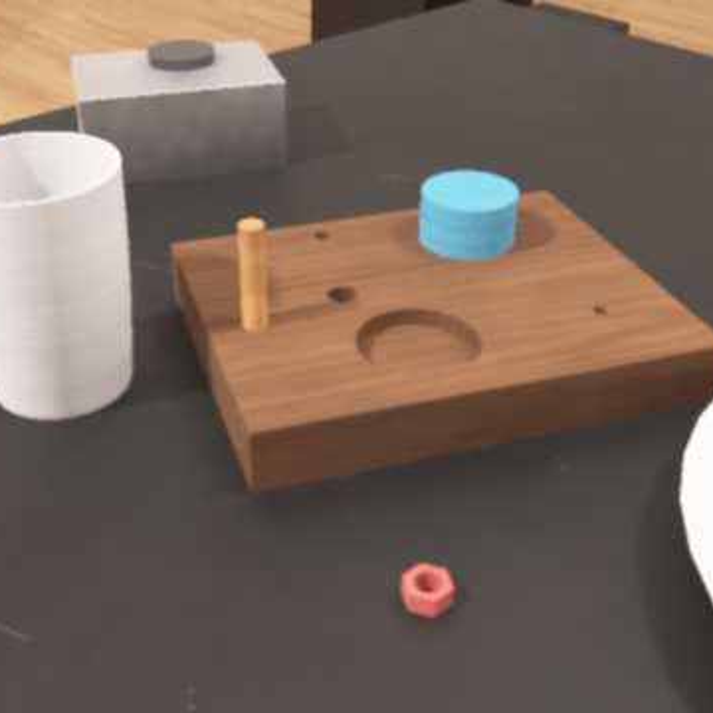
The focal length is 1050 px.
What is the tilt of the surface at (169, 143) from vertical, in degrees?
0°.
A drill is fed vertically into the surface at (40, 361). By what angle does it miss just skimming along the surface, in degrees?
4°.
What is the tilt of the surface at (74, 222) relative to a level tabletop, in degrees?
89°.
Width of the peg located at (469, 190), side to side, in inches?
1.5 inches.
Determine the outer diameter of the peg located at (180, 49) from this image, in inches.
1.5 inches.
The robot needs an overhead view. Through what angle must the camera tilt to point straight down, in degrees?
57°.
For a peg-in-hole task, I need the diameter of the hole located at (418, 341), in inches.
1.8 inches.
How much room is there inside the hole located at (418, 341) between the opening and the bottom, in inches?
0.3 inches.
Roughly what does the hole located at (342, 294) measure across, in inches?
0.5 inches.
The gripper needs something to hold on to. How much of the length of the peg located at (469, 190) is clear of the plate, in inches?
0.9 inches.
